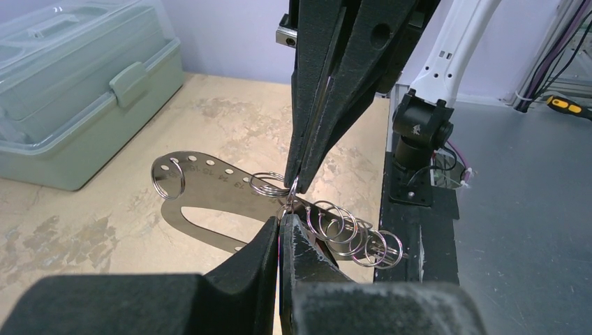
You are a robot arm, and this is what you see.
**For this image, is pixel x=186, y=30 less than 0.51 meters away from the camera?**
No

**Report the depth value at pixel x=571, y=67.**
Pixel x=571, y=67 sits about 0.826 meters away.

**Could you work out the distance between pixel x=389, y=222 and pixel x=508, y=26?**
About 0.497 meters, straight-line.

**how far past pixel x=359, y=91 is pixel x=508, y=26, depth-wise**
Just about 0.473 meters.

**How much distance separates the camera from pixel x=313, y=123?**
Estimated at 0.135 meters.

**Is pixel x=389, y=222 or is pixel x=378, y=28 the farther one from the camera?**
Farther: pixel x=389, y=222

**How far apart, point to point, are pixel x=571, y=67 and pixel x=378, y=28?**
Around 1.038 meters, point to point.

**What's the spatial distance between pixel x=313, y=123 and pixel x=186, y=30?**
Estimated: 0.826 meters.

